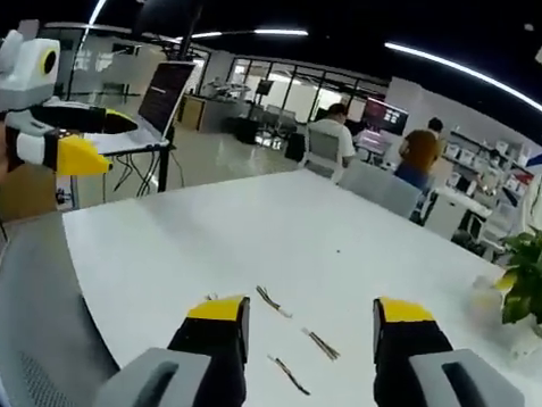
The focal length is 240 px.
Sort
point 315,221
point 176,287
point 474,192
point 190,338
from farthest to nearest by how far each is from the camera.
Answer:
point 474,192
point 315,221
point 176,287
point 190,338

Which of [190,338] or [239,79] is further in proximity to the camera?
[239,79]

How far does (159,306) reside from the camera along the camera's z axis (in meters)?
0.350

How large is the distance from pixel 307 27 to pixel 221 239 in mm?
4822

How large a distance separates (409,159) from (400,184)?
1389 millimetres

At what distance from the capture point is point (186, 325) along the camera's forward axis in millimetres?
80

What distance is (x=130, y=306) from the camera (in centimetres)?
32.6

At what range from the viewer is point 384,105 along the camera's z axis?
9.419 ft

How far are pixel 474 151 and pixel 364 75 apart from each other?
10.513ft

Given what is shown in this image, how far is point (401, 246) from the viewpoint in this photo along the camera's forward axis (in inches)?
30.42

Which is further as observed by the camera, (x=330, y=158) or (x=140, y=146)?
(x=330, y=158)

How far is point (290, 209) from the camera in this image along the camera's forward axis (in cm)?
83.3

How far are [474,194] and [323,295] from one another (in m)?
4.170

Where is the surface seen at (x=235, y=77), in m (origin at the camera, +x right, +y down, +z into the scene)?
(-1.013, -3.237, 5.634)

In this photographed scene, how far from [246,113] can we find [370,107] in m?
3.133

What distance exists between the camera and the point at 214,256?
512 mm

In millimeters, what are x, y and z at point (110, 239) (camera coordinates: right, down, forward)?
(-361, 81, 446)

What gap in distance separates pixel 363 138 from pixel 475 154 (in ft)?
10.100

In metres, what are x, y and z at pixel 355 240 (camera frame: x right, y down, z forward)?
(0.268, 0.121, 0.736)

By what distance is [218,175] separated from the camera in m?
3.081

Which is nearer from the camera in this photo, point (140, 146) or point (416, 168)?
point (140, 146)

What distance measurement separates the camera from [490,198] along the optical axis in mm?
2732

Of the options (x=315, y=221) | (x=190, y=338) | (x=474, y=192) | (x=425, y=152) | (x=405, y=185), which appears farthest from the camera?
(x=474, y=192)
